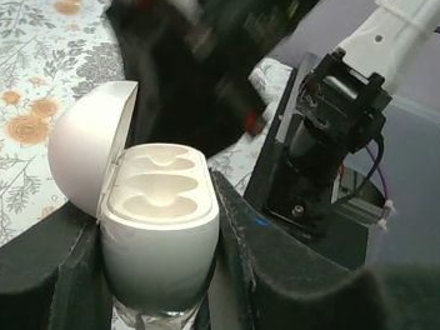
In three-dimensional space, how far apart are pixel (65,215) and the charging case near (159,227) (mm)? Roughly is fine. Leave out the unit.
25

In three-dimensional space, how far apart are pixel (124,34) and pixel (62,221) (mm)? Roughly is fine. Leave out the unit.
159

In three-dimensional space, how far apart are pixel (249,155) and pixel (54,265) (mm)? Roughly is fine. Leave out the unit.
516

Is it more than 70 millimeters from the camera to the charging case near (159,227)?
yes

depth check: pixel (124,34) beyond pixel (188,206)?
yes

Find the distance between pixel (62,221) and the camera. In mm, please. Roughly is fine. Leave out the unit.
98

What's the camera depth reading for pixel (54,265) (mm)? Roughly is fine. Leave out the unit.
77

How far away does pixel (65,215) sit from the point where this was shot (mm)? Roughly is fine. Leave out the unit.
102

